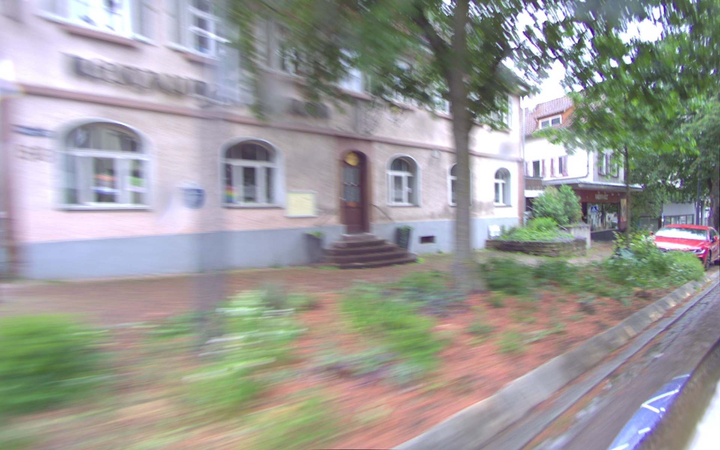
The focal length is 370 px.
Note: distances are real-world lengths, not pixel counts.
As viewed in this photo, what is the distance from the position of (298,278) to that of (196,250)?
8.24 ft

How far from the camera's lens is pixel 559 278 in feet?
22.1

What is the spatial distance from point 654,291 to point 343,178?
7.94 metres

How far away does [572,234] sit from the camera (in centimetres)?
1516

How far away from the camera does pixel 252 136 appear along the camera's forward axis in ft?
31.0

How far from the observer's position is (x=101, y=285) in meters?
6.65

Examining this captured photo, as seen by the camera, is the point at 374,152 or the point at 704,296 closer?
the point at 704,296

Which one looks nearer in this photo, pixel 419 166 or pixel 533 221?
pixel 419 166

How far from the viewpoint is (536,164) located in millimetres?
29378

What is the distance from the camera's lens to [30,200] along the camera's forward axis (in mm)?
6815

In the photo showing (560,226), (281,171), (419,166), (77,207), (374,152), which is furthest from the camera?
(560,226)

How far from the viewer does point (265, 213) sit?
969cm

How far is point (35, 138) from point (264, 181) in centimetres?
467

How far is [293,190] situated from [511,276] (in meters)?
6.27

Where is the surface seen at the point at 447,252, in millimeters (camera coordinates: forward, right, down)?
(13563, 3385, 1108)

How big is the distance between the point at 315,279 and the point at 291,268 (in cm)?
179

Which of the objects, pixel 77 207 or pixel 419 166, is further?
pixel 419 166

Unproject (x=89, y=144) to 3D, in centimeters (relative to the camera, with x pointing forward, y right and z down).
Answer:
(761, -544, -151)

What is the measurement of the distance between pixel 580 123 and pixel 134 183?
9.51 metres

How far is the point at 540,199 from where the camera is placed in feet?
64.1

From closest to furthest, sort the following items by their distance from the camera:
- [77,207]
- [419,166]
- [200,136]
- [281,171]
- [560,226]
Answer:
[77,207], [200,136], [281,171], [419,166], [560,226]

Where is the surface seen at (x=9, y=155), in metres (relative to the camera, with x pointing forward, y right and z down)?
(6.62, -6.14, -1.12)

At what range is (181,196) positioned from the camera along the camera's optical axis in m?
8.41
